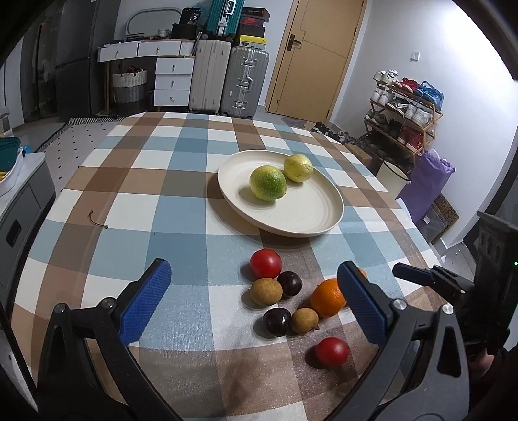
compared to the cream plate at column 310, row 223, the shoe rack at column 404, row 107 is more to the right in this shot.
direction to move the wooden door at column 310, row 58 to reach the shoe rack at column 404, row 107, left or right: right
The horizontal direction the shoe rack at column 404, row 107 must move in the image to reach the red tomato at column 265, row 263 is left.
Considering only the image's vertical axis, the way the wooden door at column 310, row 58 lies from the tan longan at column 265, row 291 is up.
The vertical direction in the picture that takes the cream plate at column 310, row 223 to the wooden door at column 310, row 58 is up.
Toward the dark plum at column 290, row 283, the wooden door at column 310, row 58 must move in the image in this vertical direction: down.
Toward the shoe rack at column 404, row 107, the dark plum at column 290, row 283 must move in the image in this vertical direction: up.
